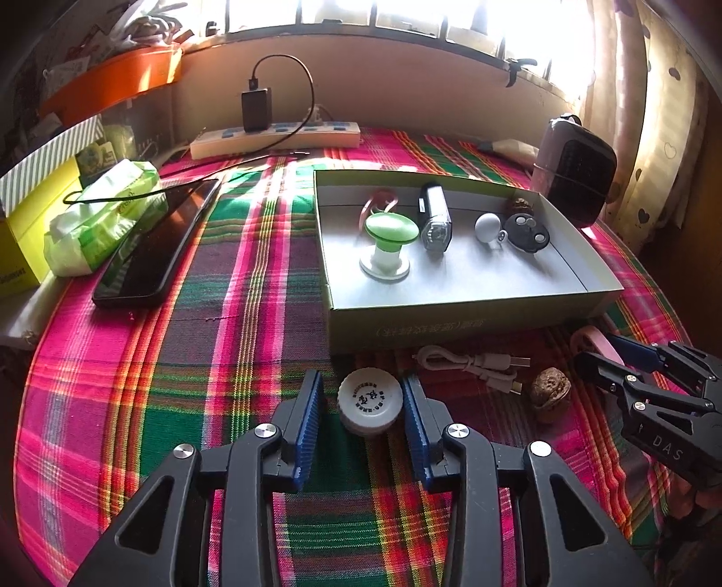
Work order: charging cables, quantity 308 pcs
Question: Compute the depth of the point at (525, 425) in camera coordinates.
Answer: 0.121 m

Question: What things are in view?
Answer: A phone, a power strip, an open box of small items, a white cable, a round white cap, a walnut-like object and black grippers are in view.

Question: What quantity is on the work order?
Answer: 308 pcs

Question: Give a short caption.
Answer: Grippers at a sunlit plaid-covered table

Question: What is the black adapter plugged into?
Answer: the white power strip

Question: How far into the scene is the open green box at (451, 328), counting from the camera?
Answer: 0.137 m

